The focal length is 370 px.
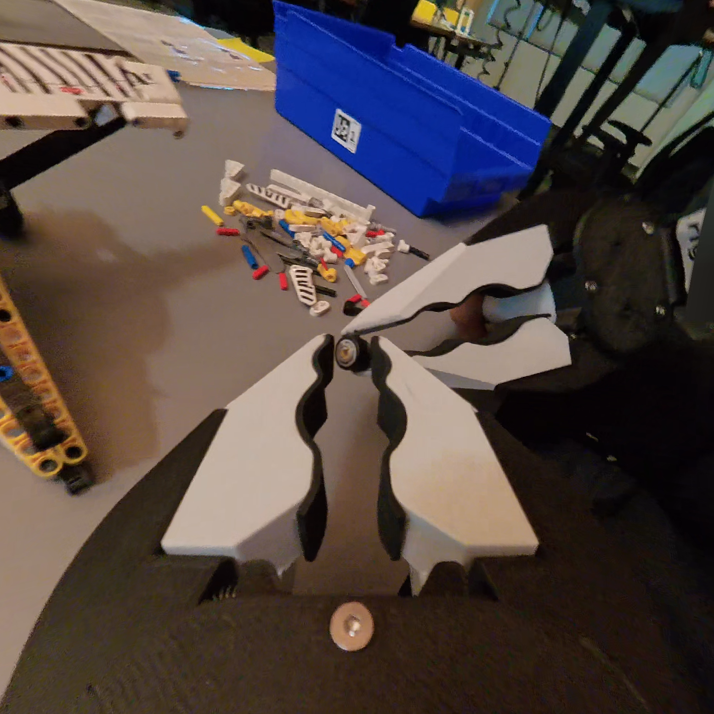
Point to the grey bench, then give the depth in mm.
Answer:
(117, 267), 227 mm

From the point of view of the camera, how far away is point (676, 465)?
0.250 m

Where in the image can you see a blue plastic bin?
[394,114]

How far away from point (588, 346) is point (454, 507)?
0.142 m

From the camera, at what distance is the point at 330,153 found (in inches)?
18.04

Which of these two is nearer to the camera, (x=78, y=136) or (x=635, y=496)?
(x=78, y=136)

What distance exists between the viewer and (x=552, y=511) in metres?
0.068

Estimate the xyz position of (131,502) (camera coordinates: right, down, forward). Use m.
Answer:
(-0.043, 0.028, 0.070)

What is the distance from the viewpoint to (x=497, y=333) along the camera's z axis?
173 millimetres

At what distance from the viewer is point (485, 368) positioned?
0.532 feet

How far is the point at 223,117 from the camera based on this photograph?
0.433 m

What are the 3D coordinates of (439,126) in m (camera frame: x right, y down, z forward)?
(0.075, -0.209, 0.348)

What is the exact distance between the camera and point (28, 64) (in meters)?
0.159

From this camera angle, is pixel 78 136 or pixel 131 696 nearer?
pixel 131 696

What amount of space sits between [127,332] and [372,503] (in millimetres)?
154

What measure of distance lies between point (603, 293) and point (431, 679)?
177 millimetres

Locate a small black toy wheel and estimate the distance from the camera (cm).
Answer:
[350,354], 14.8 cm

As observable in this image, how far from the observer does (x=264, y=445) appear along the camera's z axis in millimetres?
83

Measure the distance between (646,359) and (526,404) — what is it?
0.278ft
